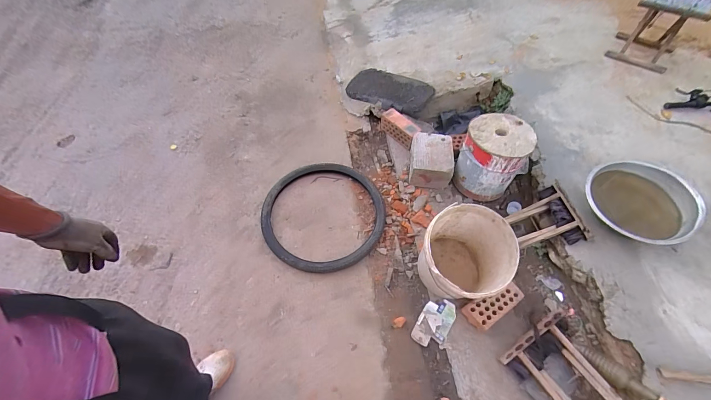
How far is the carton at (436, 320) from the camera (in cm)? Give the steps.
Edge pixels: (445, 299), (425, 347)
Real size ≈ 21.7 cm
Apparent size = √((445 − 425)² + (347 − 299)²) = 52 px
Focal length ≈ 310 px
Depth = focal length × real size ÷ apparent size = 310 × 21.7 ÷ 52 = 129.4 cm
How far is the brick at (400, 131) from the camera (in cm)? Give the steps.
Edge pixels: (382, 113), (412, 137)
Real size ≈ 22.6 cm
Apparent size = √((412 − 382)² + (137 − 113)²) = 38 px
Depth = focal length × real size ÷ apparent size = 310 × 22.6 ÷ 38 = 184.4 cm
